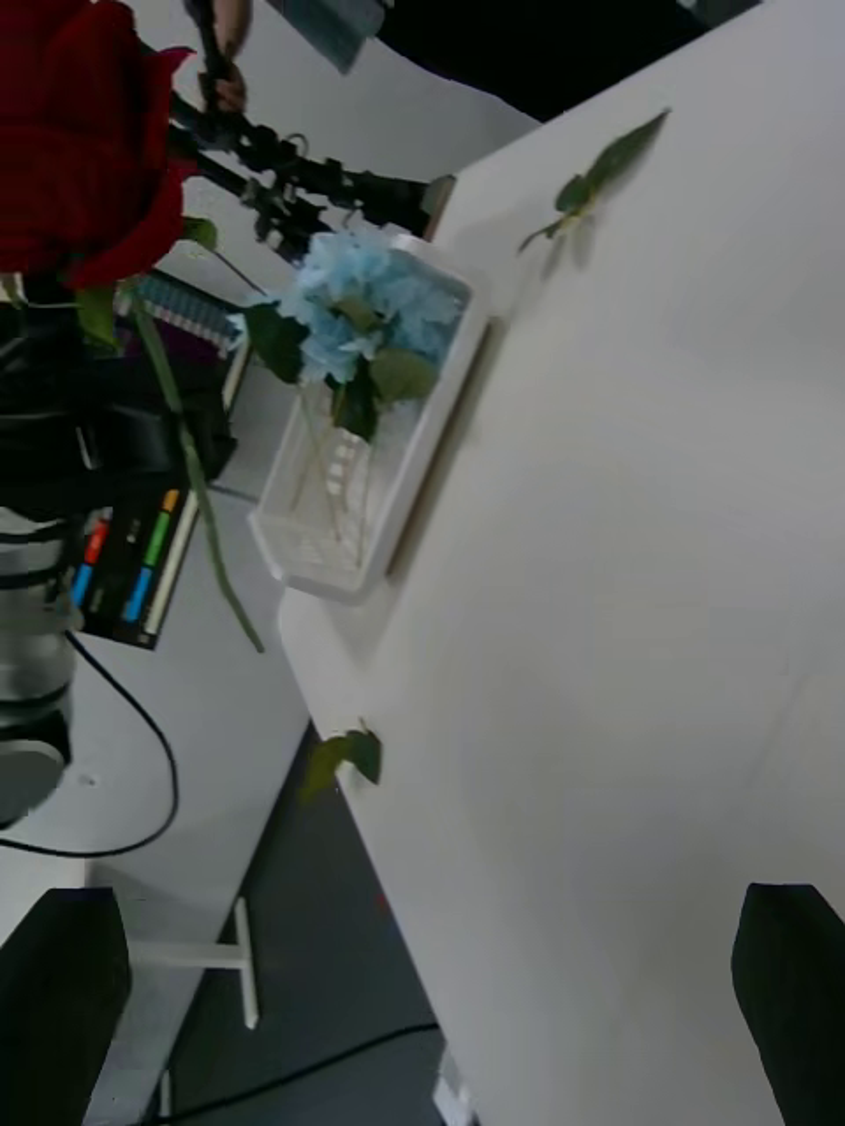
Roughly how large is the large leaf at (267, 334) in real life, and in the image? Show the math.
Physical size ~ 7.9 cm
Endpoints: (244, 317), (302, 361)
Size in pixels = sqrt((302 - 244)**2 + (361 - 317)**2) = 73 px
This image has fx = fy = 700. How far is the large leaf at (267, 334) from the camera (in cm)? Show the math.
Depth = focal length * physical size / size in pixels = 700 * 7.9 / 73 = 75.8 cm
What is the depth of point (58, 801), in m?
2.663
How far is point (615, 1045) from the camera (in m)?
0.342
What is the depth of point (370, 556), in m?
0.713
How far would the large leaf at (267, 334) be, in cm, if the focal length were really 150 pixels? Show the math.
Depth = focal length * physical size / size in pixels = 150 * 7.9 / 73 = 16.2 cm
